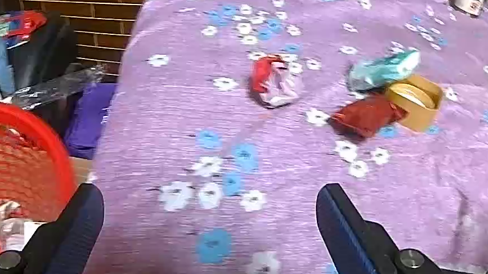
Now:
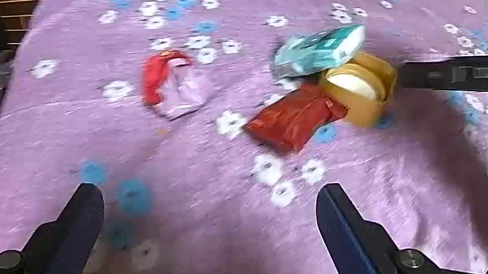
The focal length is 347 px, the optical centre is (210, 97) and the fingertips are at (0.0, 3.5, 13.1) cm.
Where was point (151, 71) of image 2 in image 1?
[259, 68]
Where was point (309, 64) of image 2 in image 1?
[378, 77]
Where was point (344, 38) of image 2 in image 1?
[405, 58]
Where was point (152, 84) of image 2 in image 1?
[259, 77]
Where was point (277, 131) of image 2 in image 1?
[356, 121]
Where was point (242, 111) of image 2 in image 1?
[325, 110]
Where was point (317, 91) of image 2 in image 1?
[383, 98]
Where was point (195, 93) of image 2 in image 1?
[292, 89]
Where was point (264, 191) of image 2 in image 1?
[344, 164]
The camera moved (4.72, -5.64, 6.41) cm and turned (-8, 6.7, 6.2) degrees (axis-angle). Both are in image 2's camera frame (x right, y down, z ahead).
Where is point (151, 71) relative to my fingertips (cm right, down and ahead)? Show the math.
Same point in image 1: (259, 68)
Lens distortion: small
Corrected for the turn = (259, 68) rotated by (8, -6.7, -6.2) degrees = (213, 16)
Disparity in x = 213 - 151 = 62 px
Pixels from centre = 213 - 210 = 3 px
Depth = (focal length × move right - pixels from centre × move ahead) / disparity = (347 × 4.72 - 3 × 6.41) / 62 = (1637.84 - 19.23) / 62 = 1618.61 / 62 = 26.1 cm
Right of the camera = (x - centre x) × depth / focal length = (151 - 210) × 26.1 / 347 = -4.4 cm
Down from the camera = (y - centre y) × depth / focal length = (71 - 97) × 26.1 / 347 = -2.0 cm
From the fingertips = (right, down, depth) - fingertips = (-4.4, -2.0, 26.1) - (0.0, 3.5, 13.1) = (-4.4, -5.5, 13.0) cm
Would the fingertips close on that exact spot? no
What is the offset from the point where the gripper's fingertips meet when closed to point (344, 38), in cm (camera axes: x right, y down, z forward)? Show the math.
Same point in image 1: (405, 58)
Lens distortion: too large to triangulate
Depth ≈ 25.7 cm
Right of the camera ≈ 10.5 cm
Down from the camera ≈ -4.6 cm
From the fingertips = (right, down, depth) - fingertips = (10.5, -4.6, 25.7) - (0.0, 3.5, 13.1) = (10.5, -8.1, 12.6) cm
Would the fingertips close on that exact spot? no
